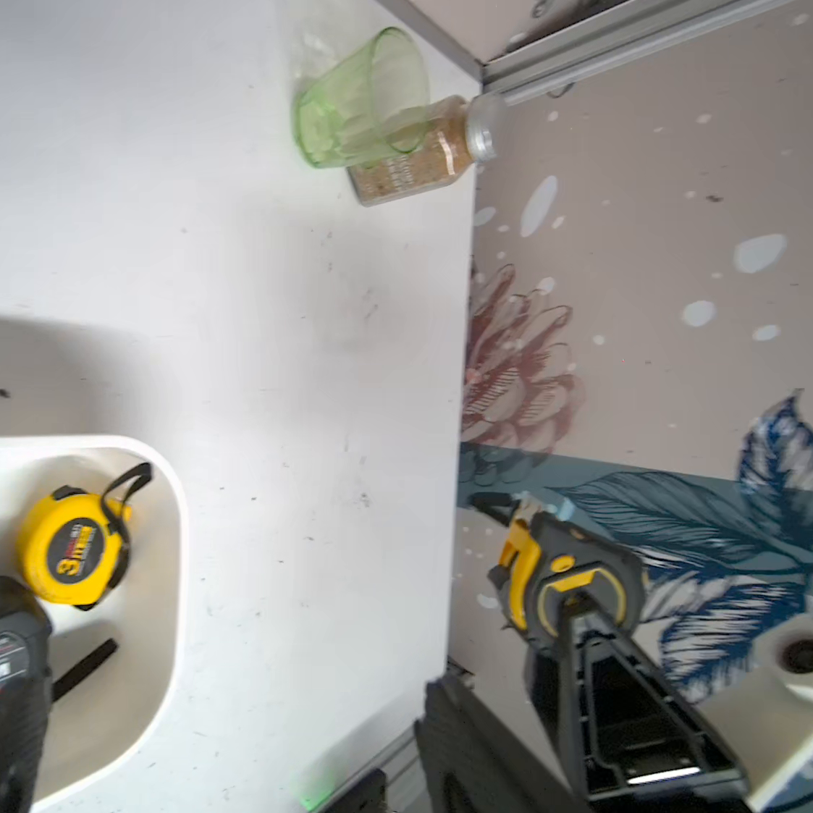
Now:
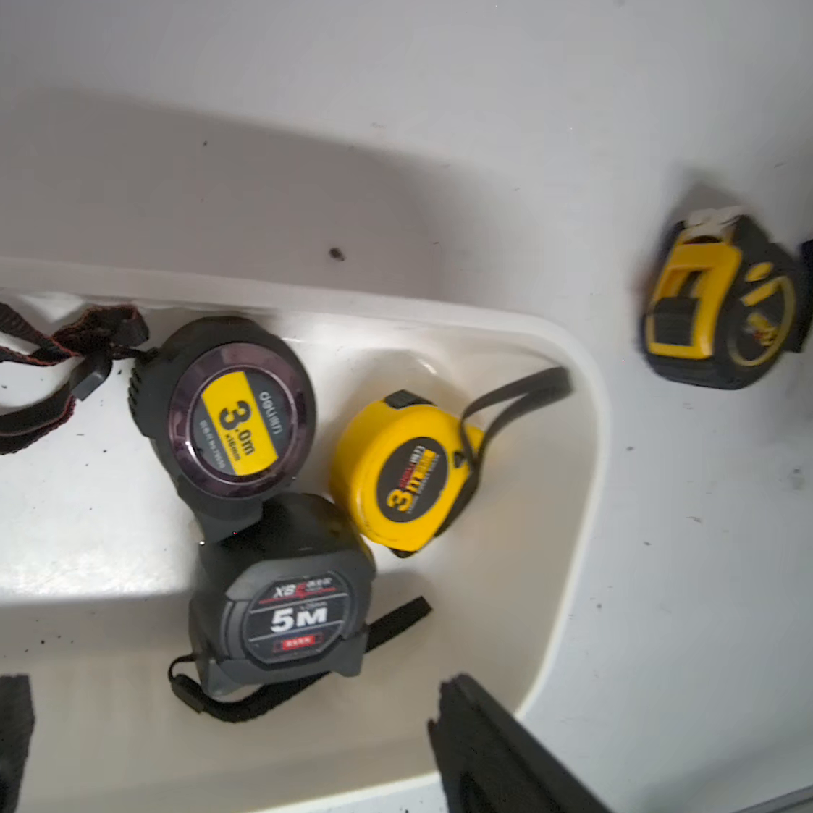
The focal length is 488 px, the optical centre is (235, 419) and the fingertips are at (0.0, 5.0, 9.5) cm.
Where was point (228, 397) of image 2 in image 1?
out of view
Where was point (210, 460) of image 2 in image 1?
out of view
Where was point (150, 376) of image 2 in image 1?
out of view
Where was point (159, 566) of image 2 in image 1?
out of view
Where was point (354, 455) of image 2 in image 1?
[26, 539]
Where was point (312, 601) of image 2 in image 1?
out of view
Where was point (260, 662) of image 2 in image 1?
out of view
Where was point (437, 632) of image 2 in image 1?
[122, 663]
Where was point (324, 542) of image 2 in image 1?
out of view
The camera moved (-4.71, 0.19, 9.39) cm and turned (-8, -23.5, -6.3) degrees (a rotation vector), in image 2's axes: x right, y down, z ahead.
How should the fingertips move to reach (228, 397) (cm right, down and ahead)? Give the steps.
In image 1: out of view, so can't triangulate
Depth by eye ≈ 15.4 cm
Right of the camera = (x - centre x) × depth / focal length = (228 - 235) × 15.4 / 488 = -0.2 cm
Down from the camera = (y - centre y) × depth / focal length = (397 - 419) × 15.4 / 488 = -0.7 cm
From the fingertips = (right, down, depth) - fingertips = (-0.2, -0.7, 15.4) - (0.0, 5.0, 9.5) = (-0.2, -5.7, 5.9) cm
Between the fingers? no
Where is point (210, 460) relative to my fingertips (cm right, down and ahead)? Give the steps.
In image 1: out of view, so can't triangulate
Depth by eye ≈ 15.8 cm
Right of the camera = (x - centre x) × depth / focal length = (210 - 235) × 15.8 / 488 = -0.8 cm
Down from the camera = (y - centre y) × depth / focal length = (460 - 419) × 15.8 / 488 = 1.3 cm
From the fingertips = (right, down, depth) - fingertips = (-0.8, 1.3, 15.8) - (0.0, 5.0, 9.5) = (-0.8, -3.7, 6.3) cm
Between the fingers? no
